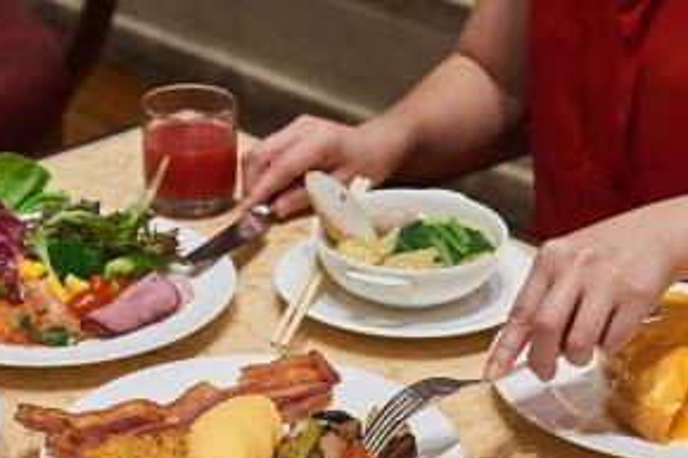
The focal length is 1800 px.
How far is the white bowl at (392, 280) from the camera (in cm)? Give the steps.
Edge pixels: (314, 238), (508, 238)
Real span: about 22.1 cm
Span in the image = 508 - 314 = 194 px
Depth = focal length * real span / span in the image = 1800 * 22.1 / 194 = 205.1 cm
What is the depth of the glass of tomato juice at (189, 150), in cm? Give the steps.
Edge pixels: (190, 83), (190, 219)
Real span: about 17.8 cm
Span in the image = 219 - 83 = 136 px
Depth = focal length * real span / span in the image = 1800 * 17.8 / 136 = 235.6 cm
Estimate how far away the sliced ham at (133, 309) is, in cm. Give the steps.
Edge pixels: (93, 335), (178, 283)
Real span: about 11.3 cm
Span in the image = sqrt((178 - 93)^2 + (335 - 283)^2) = 100 px
Depth = focal length * real span / span in the image = 1800 * 11.3 / 100 = 203.4 cm
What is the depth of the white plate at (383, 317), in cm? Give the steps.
Edge pixels: (272, 280), (519, 290)
Real span: about 28.7 cm
Span in the image = sqrt((519 - 272)^2 + (290 - 280)^2) = 247 px
Depth = focal length * real span / span in the image = 1800 * 28.7 / 247 = 209.1 cm
